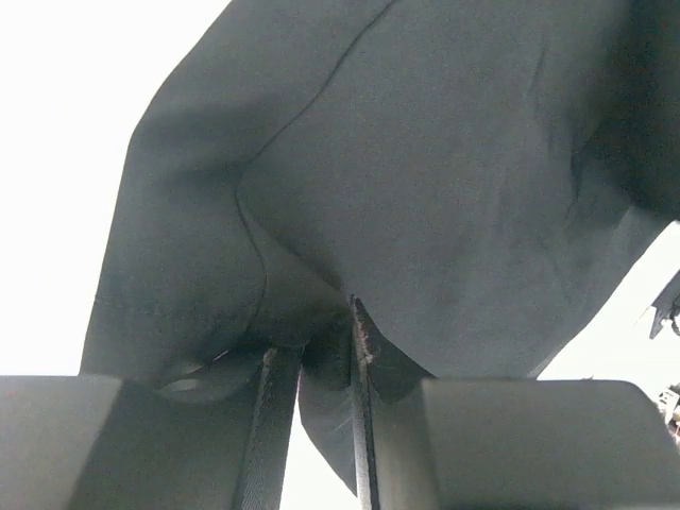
[request] Which of the two, the spot at pixel <134, 332> or the spot at pixel <92, 383>, is further from the camera?
[reply] The spot at pixel <134, 332>.
[request] At what distance from the camera does the spot at pixel <400, 80> appear? A rough figure will do.
[reply] 13 cm.
[request] Please tell me whether the spot at pixel <624, 131> or the spot at pixel <121, 214> is farther from the camera.
[reply] The spot at pixel <624, 131>.
[request] Is the spot at pixel <192, 389> in excess of 4 cm from the lens?
[reply] Yep.
